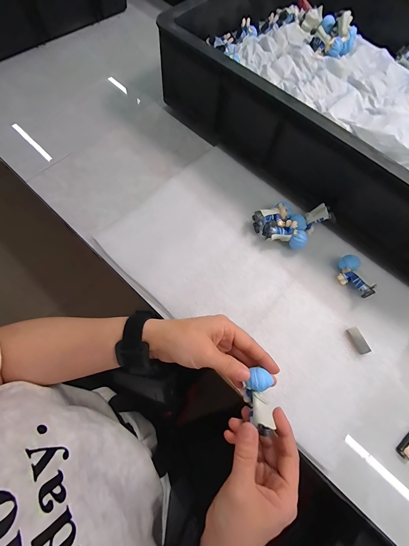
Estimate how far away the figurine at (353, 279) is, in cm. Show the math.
Edge pixels: (341, 257), (367, 297)
Actual span: about 6.7 cm
Span in the image = sqrt((367 - 341)^2 + (297 - 257)^2) = 48 px
Focal length: about 250 px
Distance from the camera = focal length * actual span / span in the image = 250 * 6.7 / 48 = 34.9 cm
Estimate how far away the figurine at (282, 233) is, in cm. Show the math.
Edge pixels: (265, 224), (307, 240)
Actual span: about 6.6 cm
Span in the image = sqrt((307 - 265)^2 + (240 - 224)^2) = 45 px
Distance from the camera = focal length * actual span / span in the image = 250 * 6.6 / 45 = 36.7 cm
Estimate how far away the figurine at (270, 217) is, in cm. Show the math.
Edge pixels: (252, 225), (291, 211)
Actual span: about 6.1 cm
Span in the image = sqrt((291 - 252)^2 + (225 - 211)^2) = 41 px
Distance from the camera = focal length * actual span / span in the image = 250 * 6.1 / 41 = 37.2 cm
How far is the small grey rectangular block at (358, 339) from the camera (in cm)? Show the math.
Edge pixels: (349, 328), (366, 354)
Actual span: about 4.0 cm
Span in the image = sqrt((366 - 349)^2 + (354 - 328)^2) = 31 px
Distance from the camera = focal length * actual span / span in the image = 250 * 4.0 / 31 = 32.3 cm
